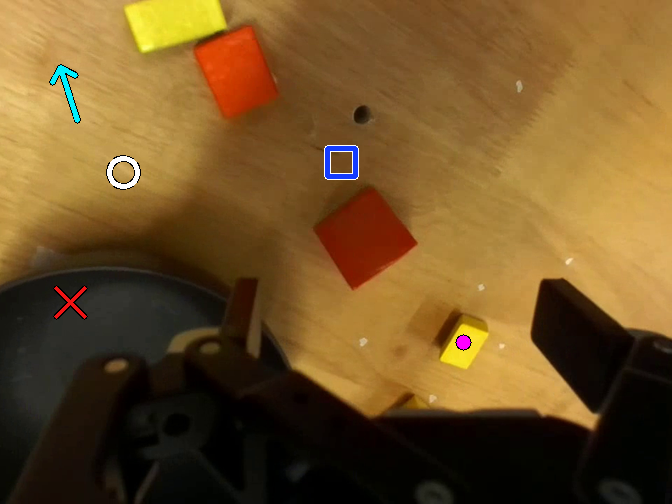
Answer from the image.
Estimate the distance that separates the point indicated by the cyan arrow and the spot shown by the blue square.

14 cm

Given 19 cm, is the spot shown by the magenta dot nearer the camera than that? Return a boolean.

False

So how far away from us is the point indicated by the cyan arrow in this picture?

22 cm

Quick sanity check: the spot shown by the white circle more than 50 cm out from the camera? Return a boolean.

False

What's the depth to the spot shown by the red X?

26 cm

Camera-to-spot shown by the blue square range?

27 cm

